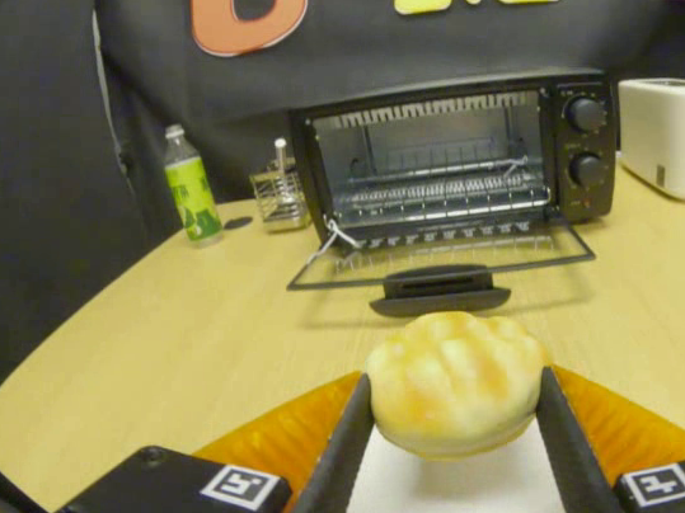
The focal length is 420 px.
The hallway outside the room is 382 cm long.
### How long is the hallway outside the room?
382 cm

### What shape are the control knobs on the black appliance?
The knobs are round.

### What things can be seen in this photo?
Toaster oven, bun, green-labelled bottle, wire rack, white appliance, gripper fingers

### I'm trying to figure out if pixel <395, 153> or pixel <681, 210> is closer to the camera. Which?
pixel <681, 210>

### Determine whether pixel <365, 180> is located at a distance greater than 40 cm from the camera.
Yes.

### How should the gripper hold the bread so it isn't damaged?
Gently, without squeezing hard

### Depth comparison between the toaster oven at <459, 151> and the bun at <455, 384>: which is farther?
toaster oven

